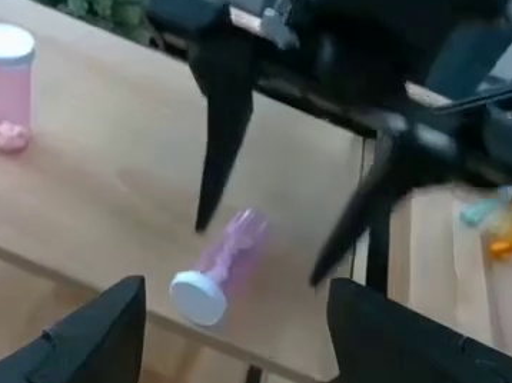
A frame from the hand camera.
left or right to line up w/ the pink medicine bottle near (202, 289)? left
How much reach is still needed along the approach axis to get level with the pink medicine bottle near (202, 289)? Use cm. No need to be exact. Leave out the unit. 9
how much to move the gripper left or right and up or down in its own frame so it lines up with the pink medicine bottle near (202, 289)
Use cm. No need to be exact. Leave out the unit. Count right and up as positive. [-1, -5]
